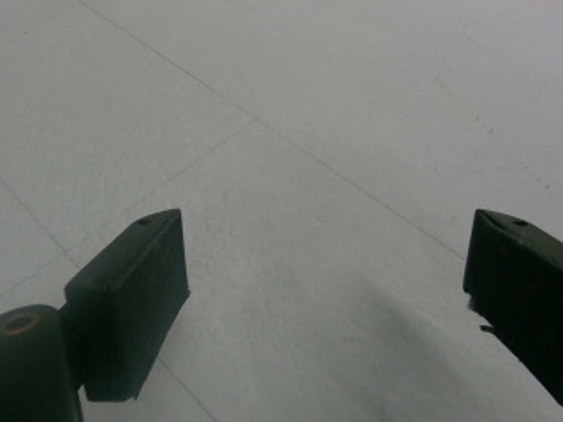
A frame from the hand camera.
**does point (106, 64) sit further than 290 mm away from the lens
(yes/no)**
no

**what is the distance from camera to point (338, 178) minus the distance to point (446, 296)
[millimeters] Tell me briefly.**
Just about 26 mm.

**Is point (470, 48) or point (505, 371) the nearer one? Tell me briefly.**
That would be point (505, 371).

**Taking 80 mm as the threshold, is point (37, 283) beyond it from the camera? (yes/no)**
yes

**i need the depth for point (477, 87)
[millimeters] Tell me briefly.**
Its depth is about 195 mm.

